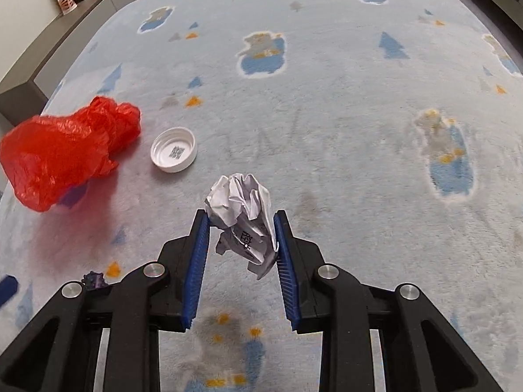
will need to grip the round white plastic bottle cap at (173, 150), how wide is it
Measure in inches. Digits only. 1.6
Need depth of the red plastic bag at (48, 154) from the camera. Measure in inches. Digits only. 5.9
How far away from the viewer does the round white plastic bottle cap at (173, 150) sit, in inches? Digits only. 9.0
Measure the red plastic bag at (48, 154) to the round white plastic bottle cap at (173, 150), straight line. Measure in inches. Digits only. 4.2
